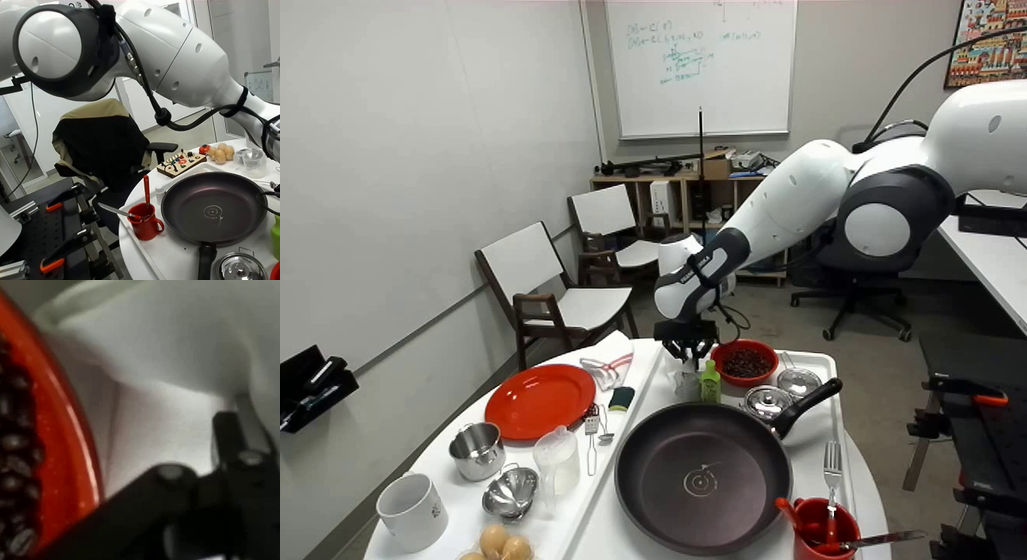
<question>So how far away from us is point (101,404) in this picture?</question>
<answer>Approximately 0.192 m</answer>
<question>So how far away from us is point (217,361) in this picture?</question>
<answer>Approximately 0.154 m</answer>
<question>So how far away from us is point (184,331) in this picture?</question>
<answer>Approximately 0.151 m</answer>
